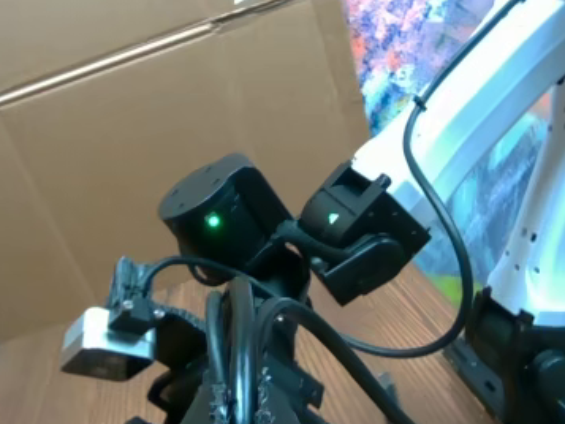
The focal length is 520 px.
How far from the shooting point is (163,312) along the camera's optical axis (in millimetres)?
279

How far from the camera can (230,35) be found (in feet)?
2.773

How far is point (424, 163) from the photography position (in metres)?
0.352

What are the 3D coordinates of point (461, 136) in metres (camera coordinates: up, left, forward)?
(0.050, -0.119, 0.355)

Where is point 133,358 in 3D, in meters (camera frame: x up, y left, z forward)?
(-0.079, 0.080, 0.270)

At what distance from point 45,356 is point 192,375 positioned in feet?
2.403

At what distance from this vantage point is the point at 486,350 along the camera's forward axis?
467 mm

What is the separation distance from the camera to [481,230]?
3.385ft

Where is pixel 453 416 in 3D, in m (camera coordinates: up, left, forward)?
(-0.227, -0.188, 0.573)

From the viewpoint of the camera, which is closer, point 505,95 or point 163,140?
point 505,95

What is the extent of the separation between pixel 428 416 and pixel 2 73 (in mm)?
786

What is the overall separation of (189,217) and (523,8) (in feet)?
0.857

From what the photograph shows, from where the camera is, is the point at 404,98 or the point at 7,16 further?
the point at 404,98

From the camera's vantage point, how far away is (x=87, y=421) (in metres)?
0.706

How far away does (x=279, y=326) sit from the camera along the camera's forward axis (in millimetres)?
319

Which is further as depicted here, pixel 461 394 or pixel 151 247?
pixel 151 247

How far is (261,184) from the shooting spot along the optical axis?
0.326 metres

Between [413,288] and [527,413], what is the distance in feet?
1.100

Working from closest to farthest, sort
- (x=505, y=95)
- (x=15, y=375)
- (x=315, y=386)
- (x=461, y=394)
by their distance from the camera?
(x=315, y=386) < (x=505, y=95) < (x=461, y=394) < (x=15, y=375)

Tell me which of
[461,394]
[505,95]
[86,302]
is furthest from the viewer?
[86,302]

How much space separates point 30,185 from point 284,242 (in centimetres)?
69.0

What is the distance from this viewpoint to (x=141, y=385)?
75.0cm

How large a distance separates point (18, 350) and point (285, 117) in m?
0.657
